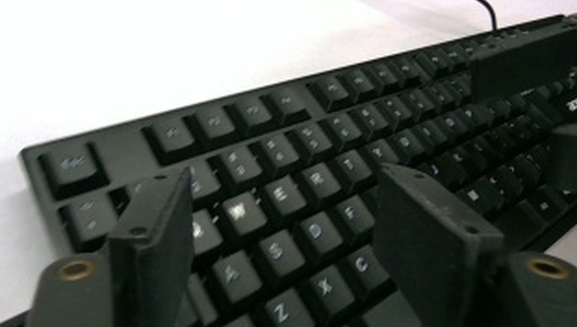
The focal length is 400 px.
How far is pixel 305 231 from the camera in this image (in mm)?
151

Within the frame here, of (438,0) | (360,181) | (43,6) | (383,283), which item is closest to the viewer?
(383,283)

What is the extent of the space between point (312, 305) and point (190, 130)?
0.270 ft

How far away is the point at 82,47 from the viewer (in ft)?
0.632

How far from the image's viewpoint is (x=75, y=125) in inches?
6.55

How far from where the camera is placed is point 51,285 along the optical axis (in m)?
0.061

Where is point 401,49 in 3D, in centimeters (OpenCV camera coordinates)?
(7.8, -8.0, 28.9)

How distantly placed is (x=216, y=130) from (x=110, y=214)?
0.174ft

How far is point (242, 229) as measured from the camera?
0.142 meters

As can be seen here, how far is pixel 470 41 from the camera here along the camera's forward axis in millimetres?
280

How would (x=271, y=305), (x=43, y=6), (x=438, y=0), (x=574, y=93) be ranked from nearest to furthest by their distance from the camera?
1. (x=271, y=305)
2. (x=43, y=6)
3. (x=574, y=93)
4. (x=438, y=0)

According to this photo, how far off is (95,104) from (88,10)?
0.223 feet

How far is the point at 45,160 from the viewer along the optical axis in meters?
0.132

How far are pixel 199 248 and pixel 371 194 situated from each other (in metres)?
0.079

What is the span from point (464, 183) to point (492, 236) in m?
0.141

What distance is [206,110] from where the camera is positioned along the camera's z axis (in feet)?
0.545

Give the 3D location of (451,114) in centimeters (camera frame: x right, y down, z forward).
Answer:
(8.7, -2.6, 22.4)

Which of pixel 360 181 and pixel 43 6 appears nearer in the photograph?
pixel 360 181

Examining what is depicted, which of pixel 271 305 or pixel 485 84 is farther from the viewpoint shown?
pixel 485 84

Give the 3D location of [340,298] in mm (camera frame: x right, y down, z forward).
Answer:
(18, 47, 142)

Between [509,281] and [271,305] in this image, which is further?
[271,305]

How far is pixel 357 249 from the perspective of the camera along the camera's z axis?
0.162 meters

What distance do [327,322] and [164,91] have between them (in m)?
0.129
